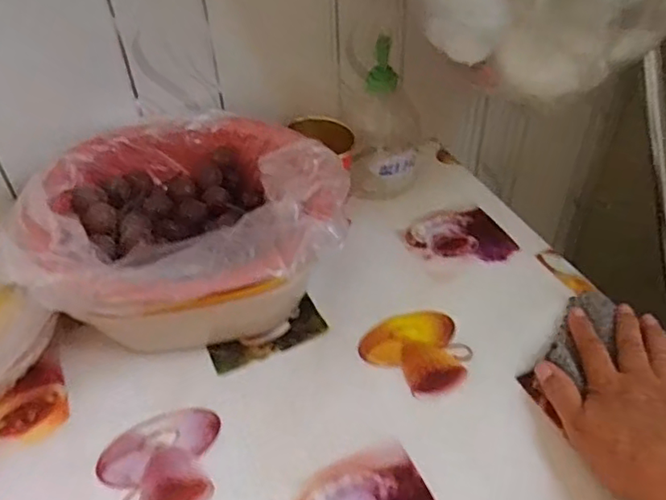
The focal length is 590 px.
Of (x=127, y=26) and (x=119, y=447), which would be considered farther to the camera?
(x=127, y=26)

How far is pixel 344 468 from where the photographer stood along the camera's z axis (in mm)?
410

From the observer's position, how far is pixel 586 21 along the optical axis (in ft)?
1.445

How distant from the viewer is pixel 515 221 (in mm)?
603

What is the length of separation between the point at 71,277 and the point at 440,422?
0.276m

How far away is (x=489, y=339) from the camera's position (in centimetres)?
49.0

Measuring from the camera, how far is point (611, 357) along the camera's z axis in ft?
1.467

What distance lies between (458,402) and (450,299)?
0.340ft

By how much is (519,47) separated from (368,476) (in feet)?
1.119

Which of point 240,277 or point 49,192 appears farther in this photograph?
point 49,192

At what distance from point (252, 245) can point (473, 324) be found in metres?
0.213

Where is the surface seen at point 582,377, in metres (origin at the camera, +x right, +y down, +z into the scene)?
(0.189, 0.096, 0.439)

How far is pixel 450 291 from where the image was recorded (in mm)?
531

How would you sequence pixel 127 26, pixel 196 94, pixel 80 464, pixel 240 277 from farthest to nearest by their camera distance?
pixel 196 94 → pixel 127 26 → pixel 80 464 → pixel 240 277

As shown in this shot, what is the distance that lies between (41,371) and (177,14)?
316mm

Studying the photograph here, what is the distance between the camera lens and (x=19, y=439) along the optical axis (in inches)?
17.56

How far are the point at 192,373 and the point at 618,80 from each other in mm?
689

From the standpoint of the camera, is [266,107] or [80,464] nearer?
[80,464]

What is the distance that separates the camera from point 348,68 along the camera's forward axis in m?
0.601

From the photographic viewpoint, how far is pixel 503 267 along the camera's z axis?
0.548 m

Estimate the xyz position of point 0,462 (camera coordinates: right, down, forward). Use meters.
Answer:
(-0.238, 0.153, 0.433)

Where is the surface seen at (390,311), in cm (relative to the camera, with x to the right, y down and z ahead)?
(5.1, 5.5, 51.6)

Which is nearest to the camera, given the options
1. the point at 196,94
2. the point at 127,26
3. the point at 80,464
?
the point at 80,464
